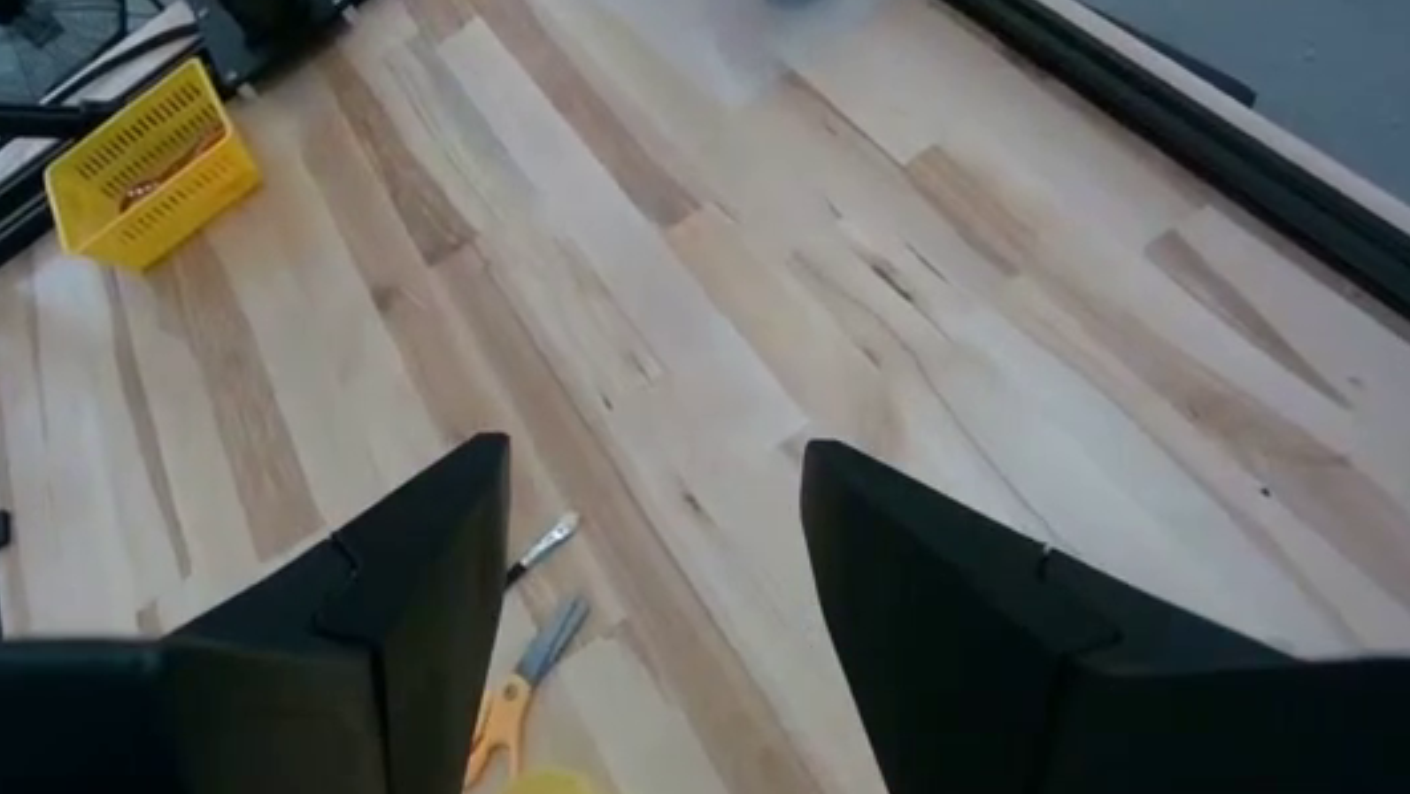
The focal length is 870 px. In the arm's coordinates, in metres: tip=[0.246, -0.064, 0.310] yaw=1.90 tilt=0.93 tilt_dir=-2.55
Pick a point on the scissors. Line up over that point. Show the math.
Scissors: pixel (508, 705)
Where the gripper would land: (849, 717)
Offset right in the image ≈ -0.160 m
Offset up in the image ≈ 0.010 m
Image right, in the arm's axes = (cos(yaw), sin(yaw)) = (cos(1.90), sin(1.90)) = (-0.323, 0.946)
Image up, in the arm's axes = (-sin(yaw), cos(yaw)) = (-0.946, -0.323)
Move = offset right * image right + offset up * image up = -0.160 * (-0.323, 0.946) + 0.010 * (-0.946, -0.323) = (0.042, -0.155) m
Target = tip + move = (0.246, -0.064) + (0.042, -0.155) = (0.288, -0.219) m
Length of the move = sqrt(0.042^2 + (-0.155)^2) = 0.161 m
Lined up already (within 0.02 m)? 0.161 >= 0.02, so no
